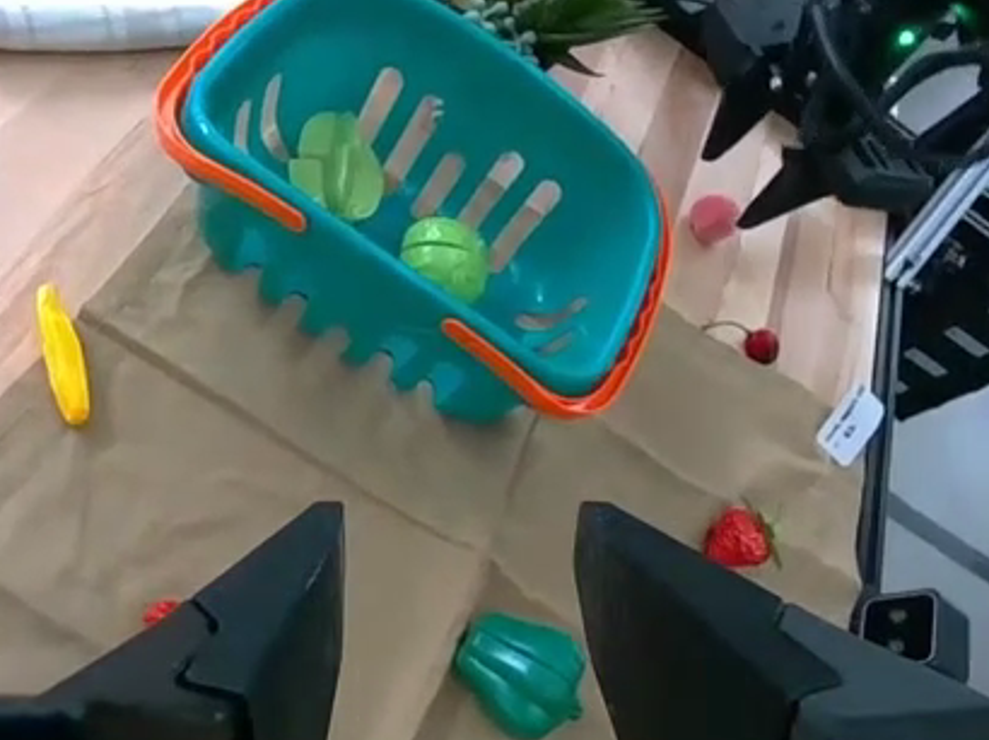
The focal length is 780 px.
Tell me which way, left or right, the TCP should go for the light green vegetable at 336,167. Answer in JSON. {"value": "left"}
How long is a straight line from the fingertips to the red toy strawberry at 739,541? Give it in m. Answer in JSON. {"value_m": 0.362}
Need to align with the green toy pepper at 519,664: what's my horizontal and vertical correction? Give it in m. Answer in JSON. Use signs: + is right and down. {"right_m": 0.040, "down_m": 0.164}
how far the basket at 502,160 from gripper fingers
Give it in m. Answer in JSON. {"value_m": 0.364}
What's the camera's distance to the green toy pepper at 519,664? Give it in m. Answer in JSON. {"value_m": 0.337}
